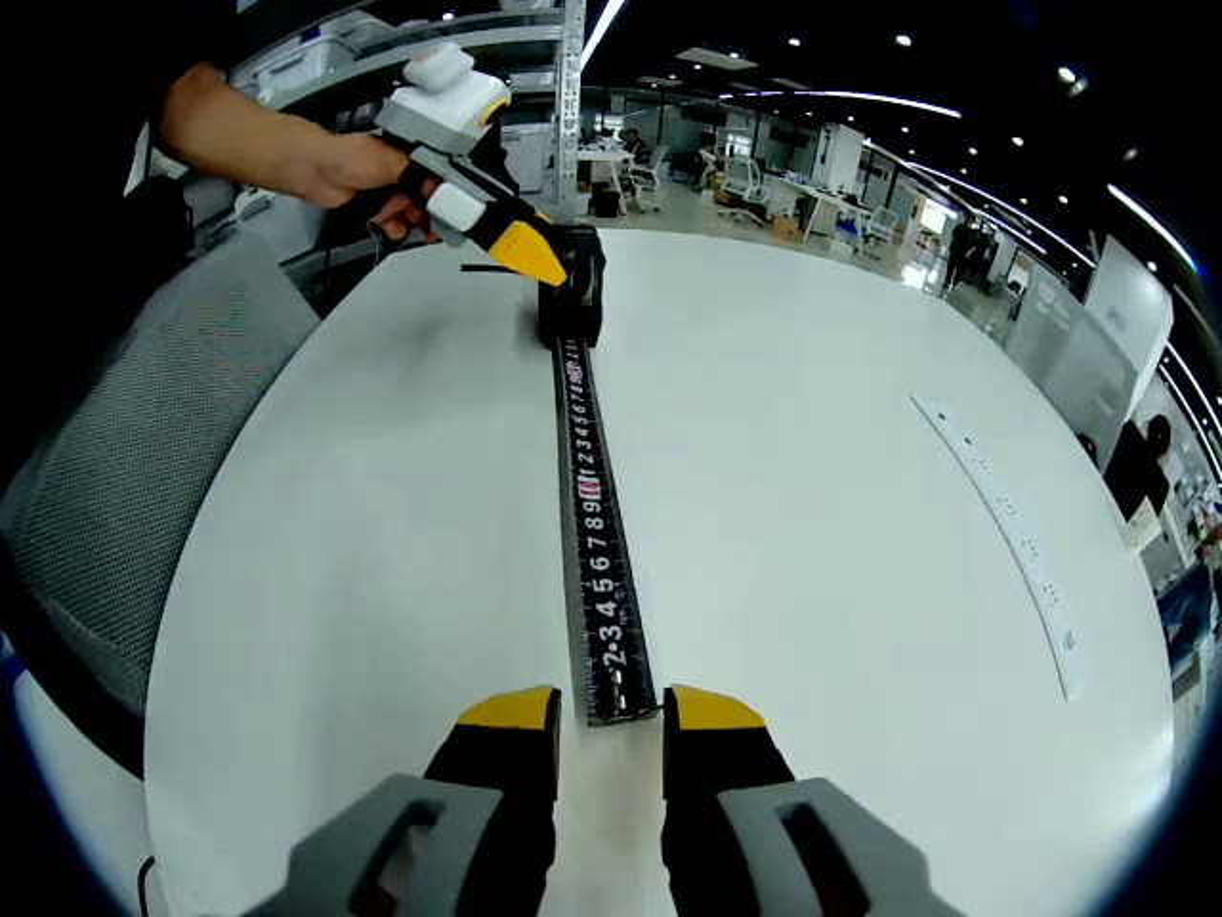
<question>Estimate the tape measure at <621, 696>'s real width, not how big it looks in the image.</question>
<answer>2.4 cm</answer>
